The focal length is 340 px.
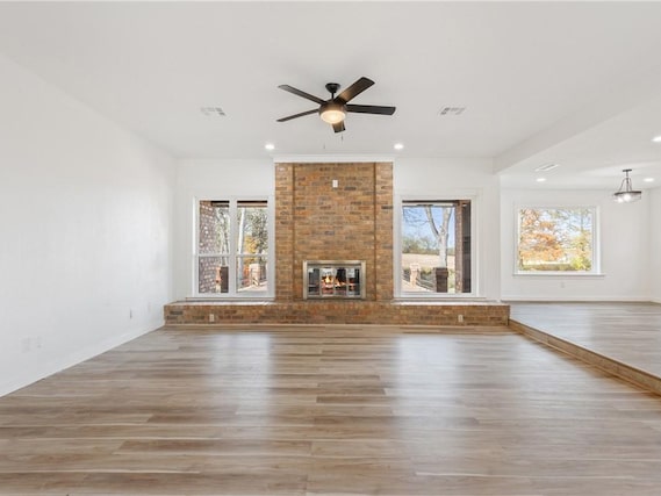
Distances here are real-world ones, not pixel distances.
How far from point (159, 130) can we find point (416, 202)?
4.26m

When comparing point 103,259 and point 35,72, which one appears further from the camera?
point 103,259

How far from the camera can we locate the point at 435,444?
2129mm

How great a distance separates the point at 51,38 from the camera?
8.42ft

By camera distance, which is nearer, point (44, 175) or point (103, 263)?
point (44, 175)

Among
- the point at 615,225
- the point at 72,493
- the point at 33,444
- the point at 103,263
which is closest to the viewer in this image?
the point at 72,493

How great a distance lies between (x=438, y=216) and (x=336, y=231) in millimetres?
1934

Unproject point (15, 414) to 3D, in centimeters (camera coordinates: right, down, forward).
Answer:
(-231, 122, 254)

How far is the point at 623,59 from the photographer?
270 cm

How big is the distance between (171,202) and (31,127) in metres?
2.81

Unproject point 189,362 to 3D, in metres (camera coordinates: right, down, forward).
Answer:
(-1.51, 1.24, 3.69)

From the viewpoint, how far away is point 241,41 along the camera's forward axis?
8.35 feet

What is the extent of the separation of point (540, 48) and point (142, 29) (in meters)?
2.93

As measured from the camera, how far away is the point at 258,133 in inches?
182

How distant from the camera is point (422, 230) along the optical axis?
20.5ft

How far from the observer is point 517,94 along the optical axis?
339 cm

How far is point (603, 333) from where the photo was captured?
445cm

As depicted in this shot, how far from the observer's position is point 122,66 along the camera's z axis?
2944mm

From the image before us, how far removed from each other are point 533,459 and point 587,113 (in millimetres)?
3510

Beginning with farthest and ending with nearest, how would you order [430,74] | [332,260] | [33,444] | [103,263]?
[332,260] → [103,263] → [430,74] → [33,444]

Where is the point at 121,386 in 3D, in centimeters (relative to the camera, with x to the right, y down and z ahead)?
(-186, 123, 307)

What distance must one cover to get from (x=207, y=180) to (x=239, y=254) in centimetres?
143

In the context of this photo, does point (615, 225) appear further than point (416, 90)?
Yes
